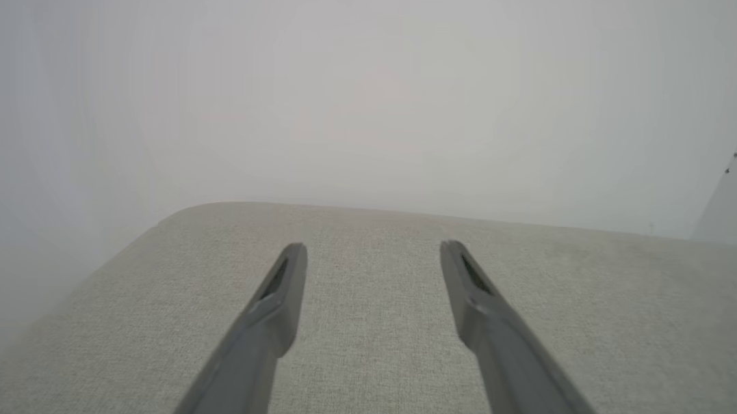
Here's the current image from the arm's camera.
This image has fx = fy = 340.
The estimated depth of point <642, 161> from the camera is 65.6 centimetres.
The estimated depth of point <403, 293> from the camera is 33.3 centimetres.
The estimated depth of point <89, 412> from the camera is 22.2 centimetres.
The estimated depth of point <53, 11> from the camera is 55.7 centimetres.
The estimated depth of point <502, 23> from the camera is 55.3 centimetres.
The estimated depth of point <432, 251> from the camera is 40.0 centimetres.
